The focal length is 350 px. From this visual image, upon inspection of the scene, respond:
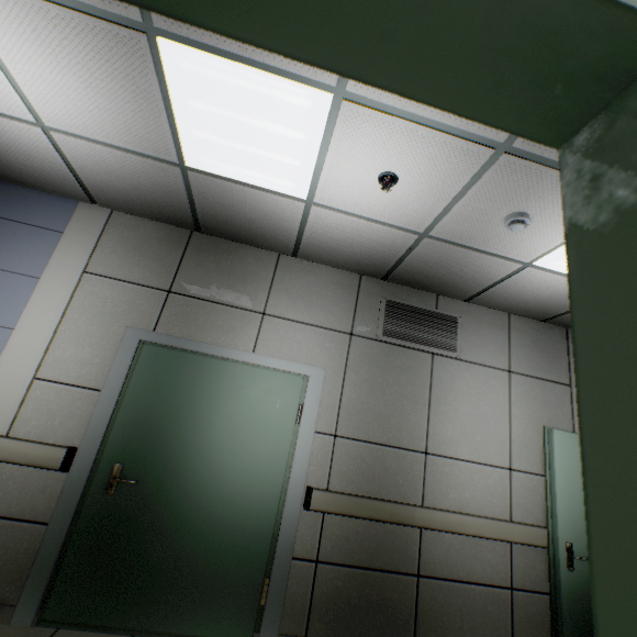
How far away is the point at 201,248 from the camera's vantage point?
3597mm

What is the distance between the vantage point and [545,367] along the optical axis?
396cm

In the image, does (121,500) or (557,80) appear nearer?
(557,80)

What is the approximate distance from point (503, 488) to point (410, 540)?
3.59ft

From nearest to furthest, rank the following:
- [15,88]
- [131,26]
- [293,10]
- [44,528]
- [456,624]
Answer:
[293,10]
[131,26]
[15,88]
[44,528]
[456,624]

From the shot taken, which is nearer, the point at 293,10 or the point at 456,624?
the point at 293,10

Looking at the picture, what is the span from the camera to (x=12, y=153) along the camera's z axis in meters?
2.94

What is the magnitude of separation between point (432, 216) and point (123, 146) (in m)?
2.38

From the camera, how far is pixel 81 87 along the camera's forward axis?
217 cm

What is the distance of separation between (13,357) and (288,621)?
308 centimetres

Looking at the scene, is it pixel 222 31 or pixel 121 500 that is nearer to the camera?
pixel 222 31

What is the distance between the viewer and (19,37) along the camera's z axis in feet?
6.37

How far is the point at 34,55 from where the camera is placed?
2.03 metres

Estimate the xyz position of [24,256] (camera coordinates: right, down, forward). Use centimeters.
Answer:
(-267, -57, 325)

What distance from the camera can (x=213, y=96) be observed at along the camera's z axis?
2.05 metres

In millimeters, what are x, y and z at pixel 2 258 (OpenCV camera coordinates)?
(-2832, -544, 3212)

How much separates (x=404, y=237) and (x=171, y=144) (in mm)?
1949

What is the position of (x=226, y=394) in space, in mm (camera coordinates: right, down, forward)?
(-825, 685, 3225)

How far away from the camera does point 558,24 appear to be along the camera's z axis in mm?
431

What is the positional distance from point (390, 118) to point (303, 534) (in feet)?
10.5

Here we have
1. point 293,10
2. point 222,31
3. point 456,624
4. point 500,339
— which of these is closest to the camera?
point 293,10

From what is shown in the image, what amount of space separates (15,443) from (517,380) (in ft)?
15.3

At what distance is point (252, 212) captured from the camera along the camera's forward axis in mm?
3102
